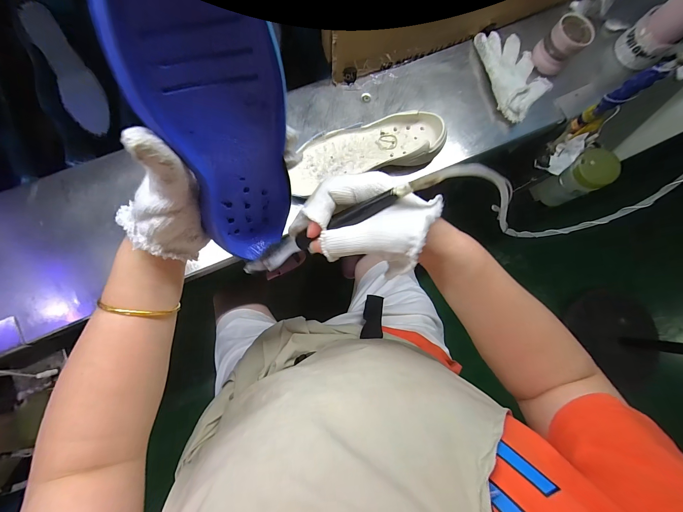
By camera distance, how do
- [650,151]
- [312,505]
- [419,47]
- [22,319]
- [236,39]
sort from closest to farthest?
[312,505], [236,39], [22,319], [419,47], [650,151]

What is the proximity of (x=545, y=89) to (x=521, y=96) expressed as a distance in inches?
2.04

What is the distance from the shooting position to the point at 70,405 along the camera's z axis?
0.225 m

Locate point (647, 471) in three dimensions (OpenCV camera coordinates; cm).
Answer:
(18.7, 13.2, 17.9)

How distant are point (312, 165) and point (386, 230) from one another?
300 millimetres

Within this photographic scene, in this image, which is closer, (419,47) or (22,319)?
(22,319)

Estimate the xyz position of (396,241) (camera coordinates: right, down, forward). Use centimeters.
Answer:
(4.3, -1.1, 22.7)

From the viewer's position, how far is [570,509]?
14.5cm

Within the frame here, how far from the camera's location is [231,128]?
0.686 feet

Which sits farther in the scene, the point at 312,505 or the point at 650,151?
the point at 650,151

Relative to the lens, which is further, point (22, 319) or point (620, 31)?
point (620, 31)

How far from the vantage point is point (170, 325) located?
276mm

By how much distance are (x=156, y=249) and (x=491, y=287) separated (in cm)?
28.4

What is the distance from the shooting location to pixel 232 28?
0.563ft

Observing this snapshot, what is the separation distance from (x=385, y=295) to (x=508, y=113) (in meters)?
0.402

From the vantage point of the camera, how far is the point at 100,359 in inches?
9.21

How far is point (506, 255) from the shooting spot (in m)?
1.292

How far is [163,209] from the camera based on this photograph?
0.213m

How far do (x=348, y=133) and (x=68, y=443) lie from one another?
0.493 meters

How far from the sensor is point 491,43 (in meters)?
0.546

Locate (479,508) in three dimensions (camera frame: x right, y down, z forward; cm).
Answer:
(7.0, 12.8, 14.9)

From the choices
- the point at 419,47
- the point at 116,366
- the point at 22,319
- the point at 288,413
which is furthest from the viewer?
the point at 419,47

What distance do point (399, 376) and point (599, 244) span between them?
1.494 m
